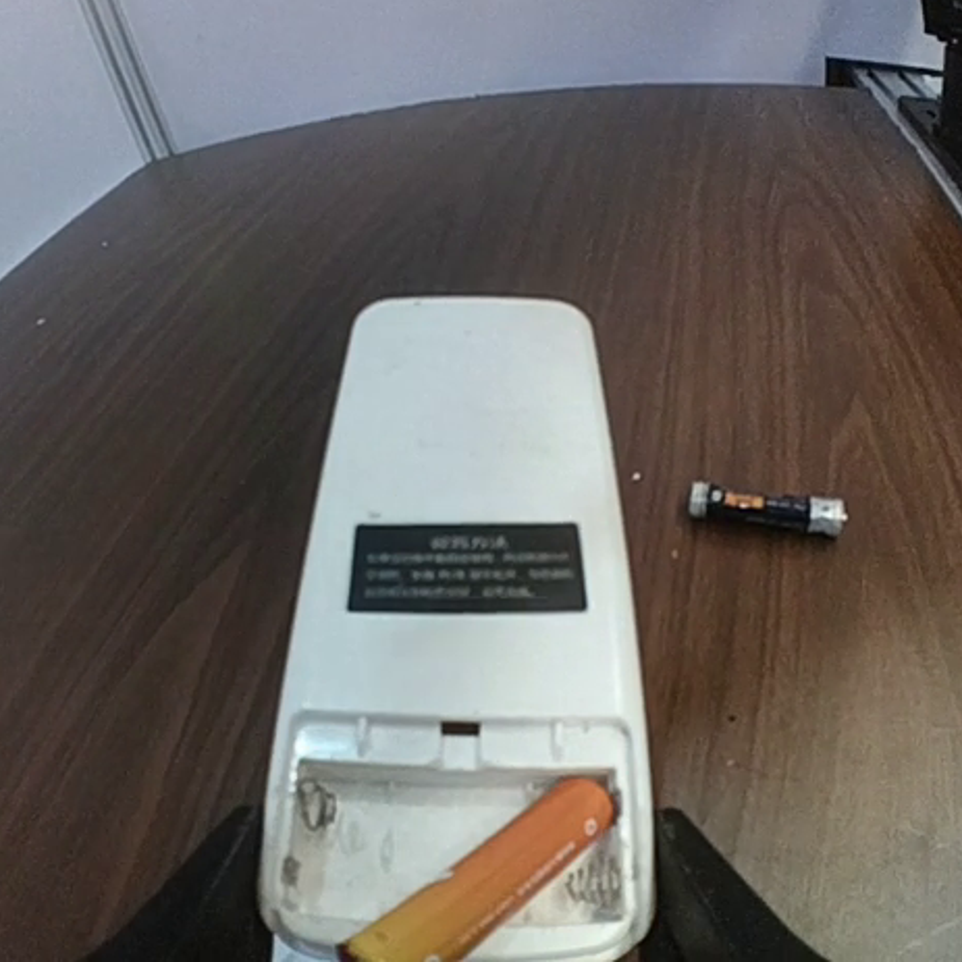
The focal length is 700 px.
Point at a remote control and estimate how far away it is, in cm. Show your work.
Pixel: (470, 589)
Opposite edges: (294, 625), (636, 631)
Apparent size = √((636 − 294)² + (631 − 625)²) = 342 px
True size ≈ 5.2 cm
Distance = focal length × true size / apparent size = 700 × 5.2 / 342 = 10.6 cm
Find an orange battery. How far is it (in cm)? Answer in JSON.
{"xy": [483, 882], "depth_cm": 7.7}
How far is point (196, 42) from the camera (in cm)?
60.4
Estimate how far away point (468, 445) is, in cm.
12.5
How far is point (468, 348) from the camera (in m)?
0.143
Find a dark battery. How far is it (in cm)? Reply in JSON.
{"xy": [767, 510], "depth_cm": 17.0}
